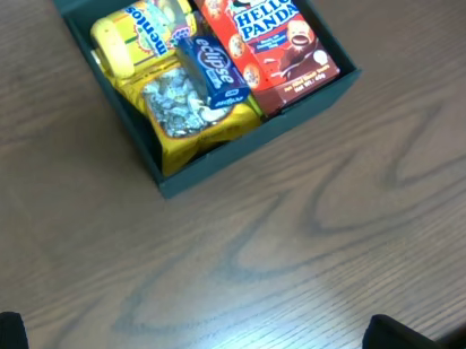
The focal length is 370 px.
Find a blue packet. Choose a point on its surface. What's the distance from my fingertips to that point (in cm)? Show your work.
Where the fingertips would meet: at (187, 334), depth: about 9.5 cm
Blue packet: at (224, 90), depth: about 32.4 cm
Ahead = object depth - fingertip depth = 32.4 - 9.5 = 22.9 cm
Right of the fingertips: about 3.1 cm
Down from the fingertips: about -13.4 cm
Distance = sqrt(ahead^2 + right^2 + down^2) = sqrt(22.9^2 + 3.1^2 + (-13.4)^2) = 26.7 cm
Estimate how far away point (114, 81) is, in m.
0.366
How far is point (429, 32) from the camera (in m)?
0.402
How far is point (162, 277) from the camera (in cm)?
36.4
